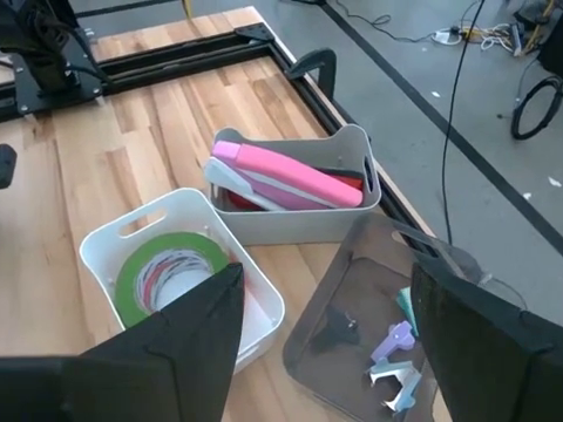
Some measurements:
distance left right from fingers to the pink stapler at pixel (x=287, y=176)? Use inches. Answer in JSON. Count right as positive.

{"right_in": -0.8}

Quick check: fingertips to the pink stapler at pixel (x=287, y=176), along the approach axis, how far? Use inches. Answer in JSON.

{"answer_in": 12.3}

